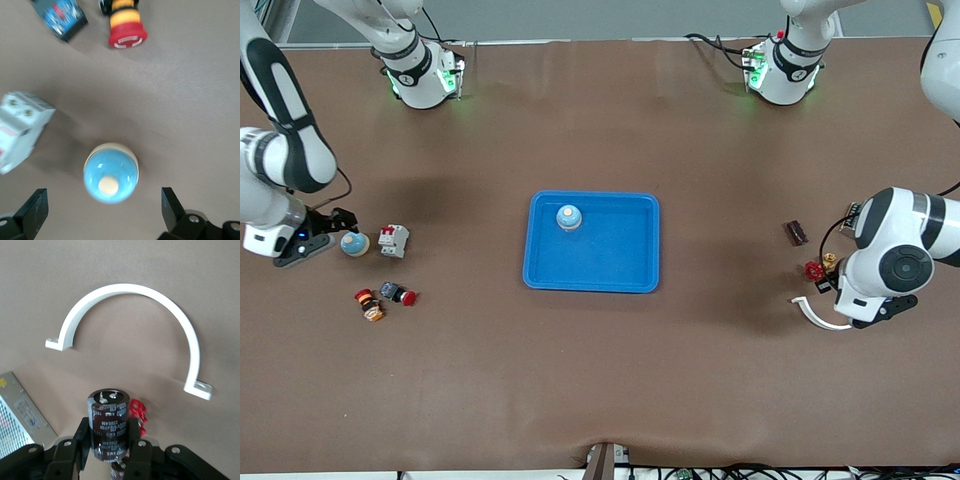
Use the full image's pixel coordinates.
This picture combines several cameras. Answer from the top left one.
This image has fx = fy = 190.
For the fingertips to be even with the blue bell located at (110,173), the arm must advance 3 centimeters.
